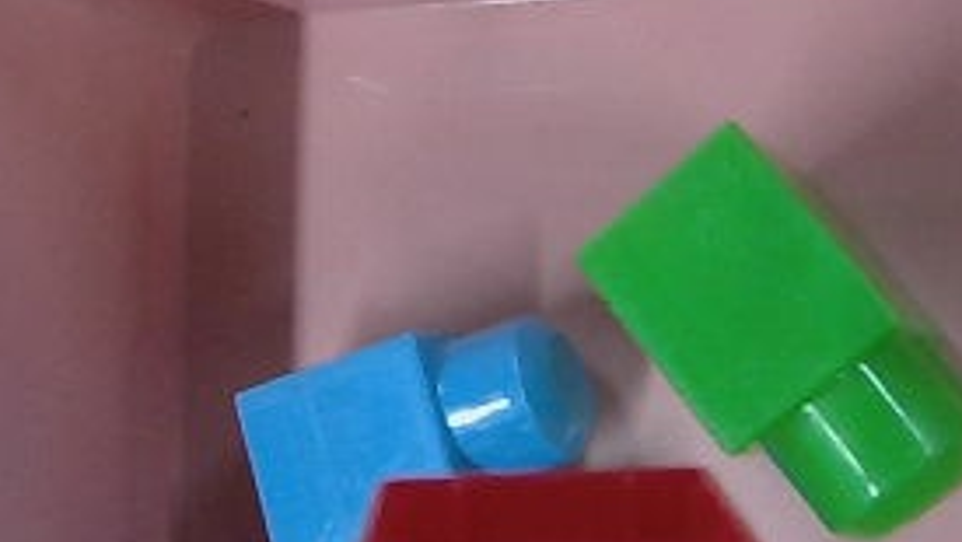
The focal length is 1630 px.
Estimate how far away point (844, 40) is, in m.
0.294
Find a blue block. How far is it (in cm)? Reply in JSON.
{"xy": [414, 403], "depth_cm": 28.1}
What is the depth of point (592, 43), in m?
0.312
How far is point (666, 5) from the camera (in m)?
0.307
